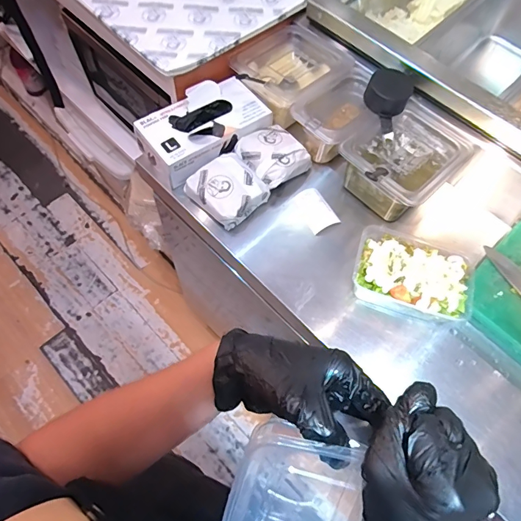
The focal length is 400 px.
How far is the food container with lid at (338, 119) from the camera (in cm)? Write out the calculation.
Edge pixels: (288, 129), (370, 73)
Actual size ≈ 17.2 cm
Size in the image = sqrt((370 - 288)^2 + (129 - 73)^2) = 99 px
Depth = focal length * actual size / size in the image = 400 * 17.2 / 99 = 69.5 cm
